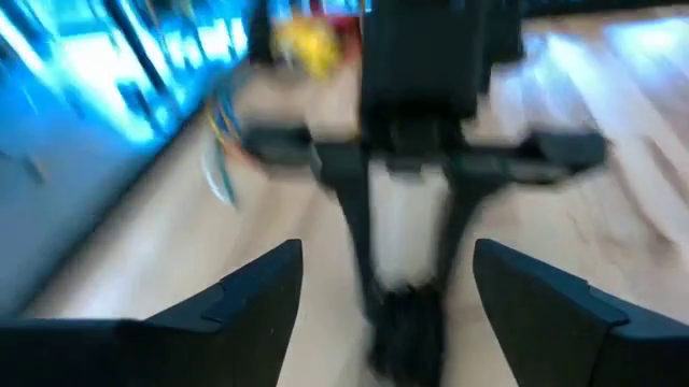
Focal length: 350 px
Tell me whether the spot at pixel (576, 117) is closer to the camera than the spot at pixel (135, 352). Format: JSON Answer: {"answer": false}
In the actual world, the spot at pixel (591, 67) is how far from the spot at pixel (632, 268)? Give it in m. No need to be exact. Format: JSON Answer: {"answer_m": 0.27}
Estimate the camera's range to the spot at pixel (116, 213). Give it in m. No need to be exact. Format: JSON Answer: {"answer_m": 0.35}
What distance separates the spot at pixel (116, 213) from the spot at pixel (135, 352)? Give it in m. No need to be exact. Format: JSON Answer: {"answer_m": 0.38}
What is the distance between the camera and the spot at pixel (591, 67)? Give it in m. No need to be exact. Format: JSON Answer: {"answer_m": 0.38}
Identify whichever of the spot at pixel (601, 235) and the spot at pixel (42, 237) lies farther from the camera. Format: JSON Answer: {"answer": "spot at pixel (42, 237)"}
